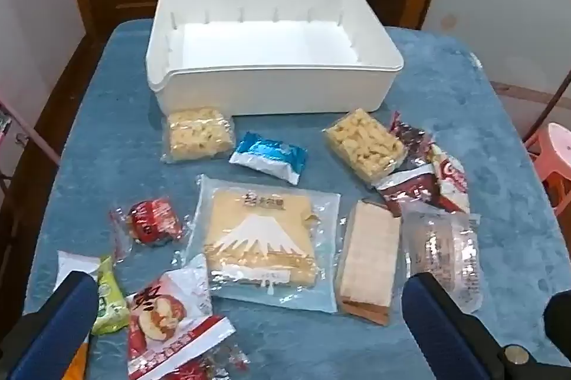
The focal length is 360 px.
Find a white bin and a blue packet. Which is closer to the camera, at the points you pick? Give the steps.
White bin: at (233, 45), depth ≈ 56.0 cm
Blue packet: at (272, 157), depth ≈ 40.1 cm
Comparison: 40.1 < 56.0
Answer: blue packet
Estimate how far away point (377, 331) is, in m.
0.310
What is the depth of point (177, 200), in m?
0.393
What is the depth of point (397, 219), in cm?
36.8
